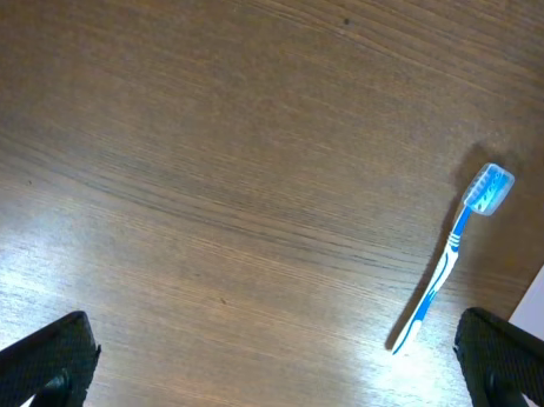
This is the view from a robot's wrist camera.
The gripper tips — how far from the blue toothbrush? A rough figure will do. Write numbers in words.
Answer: Twenty-four centimetres.
